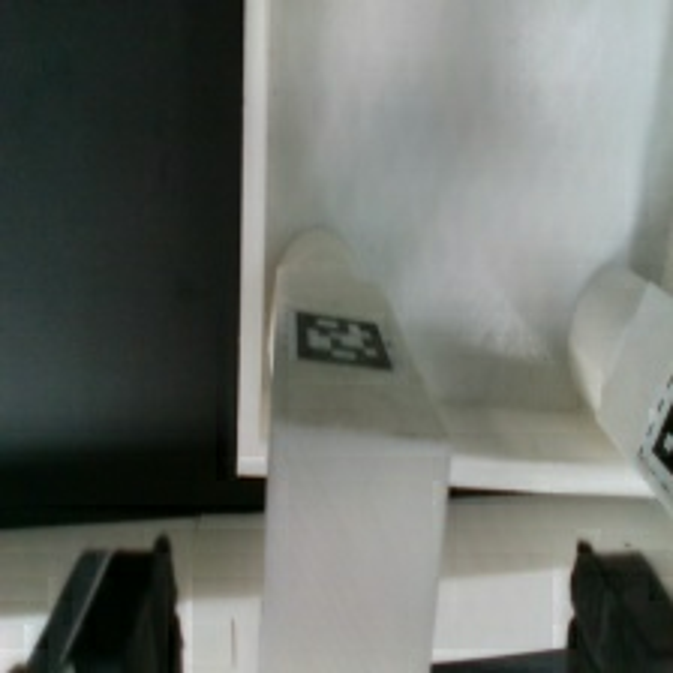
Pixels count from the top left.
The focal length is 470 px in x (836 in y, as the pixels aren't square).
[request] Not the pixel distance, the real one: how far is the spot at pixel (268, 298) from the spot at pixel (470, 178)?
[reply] About 7.6 cm
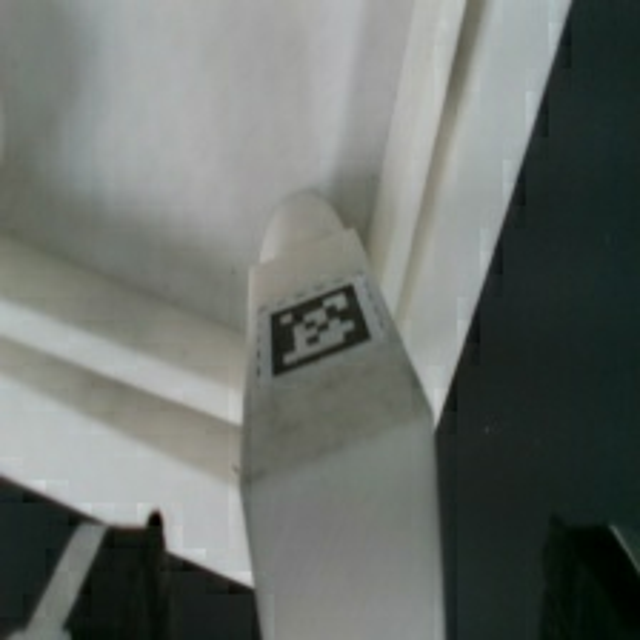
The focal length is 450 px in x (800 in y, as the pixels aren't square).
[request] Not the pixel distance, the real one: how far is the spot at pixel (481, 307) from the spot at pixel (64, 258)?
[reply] About 14.8 cm
